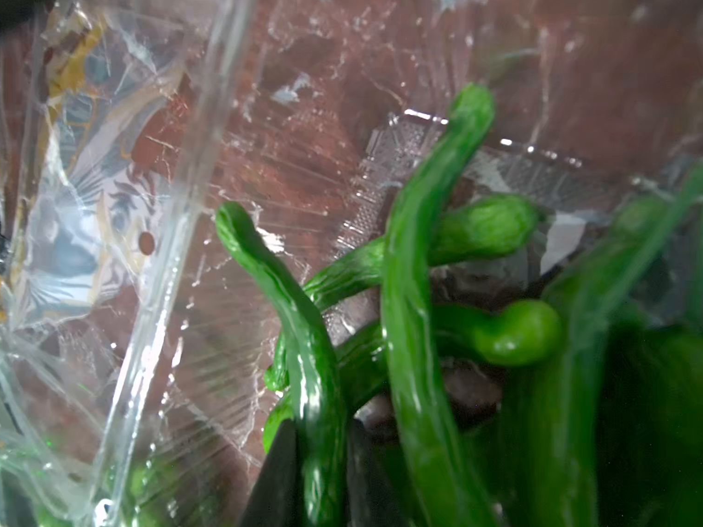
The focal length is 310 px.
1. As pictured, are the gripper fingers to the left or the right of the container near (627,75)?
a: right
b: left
b
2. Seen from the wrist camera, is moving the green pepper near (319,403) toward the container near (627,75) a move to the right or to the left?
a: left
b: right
b
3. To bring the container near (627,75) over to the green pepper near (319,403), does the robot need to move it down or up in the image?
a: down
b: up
a
